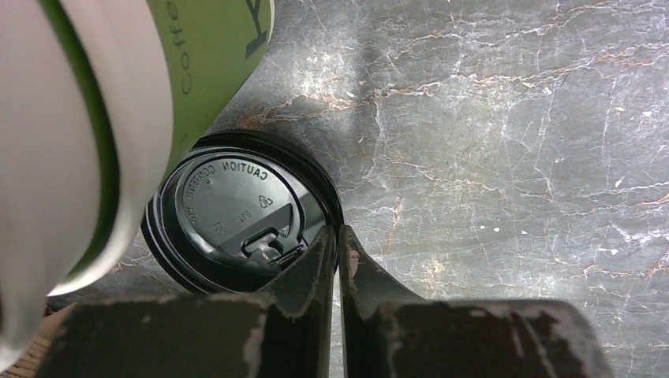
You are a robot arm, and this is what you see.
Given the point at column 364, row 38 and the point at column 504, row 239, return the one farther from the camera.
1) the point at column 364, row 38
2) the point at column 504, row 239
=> 2
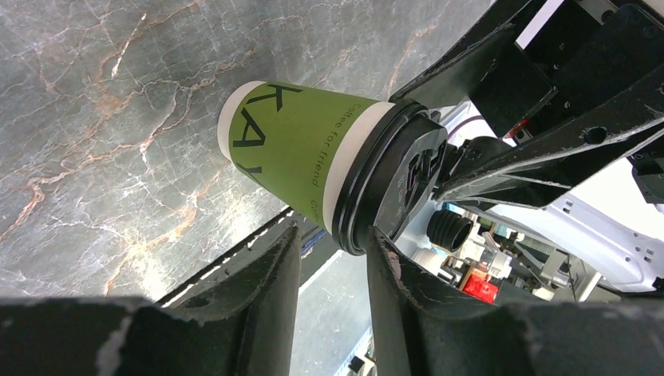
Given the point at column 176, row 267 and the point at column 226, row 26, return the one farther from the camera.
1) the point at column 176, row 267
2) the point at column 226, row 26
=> 1
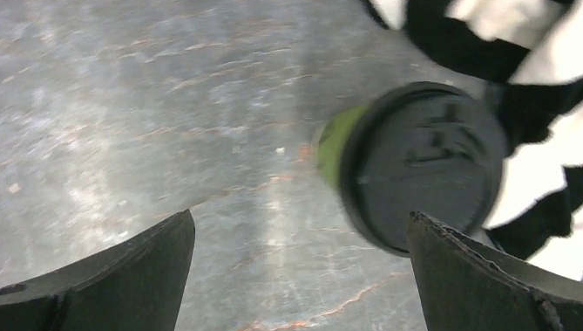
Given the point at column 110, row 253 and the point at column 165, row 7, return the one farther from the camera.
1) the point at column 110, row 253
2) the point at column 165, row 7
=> 2
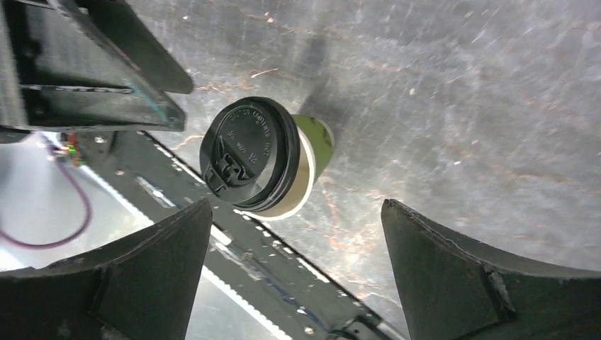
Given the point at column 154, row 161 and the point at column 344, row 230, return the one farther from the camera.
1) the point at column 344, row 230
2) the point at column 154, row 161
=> 2
